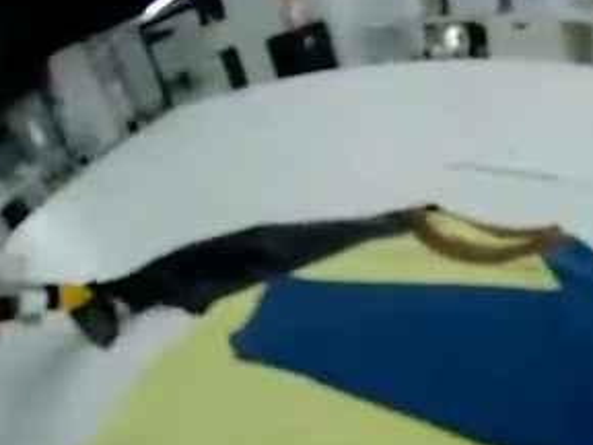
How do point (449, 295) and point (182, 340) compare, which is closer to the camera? point (449, 295)
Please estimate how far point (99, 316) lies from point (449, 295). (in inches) 14.6
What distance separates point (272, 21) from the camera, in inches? 111.3
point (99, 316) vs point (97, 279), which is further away point (97, 279)
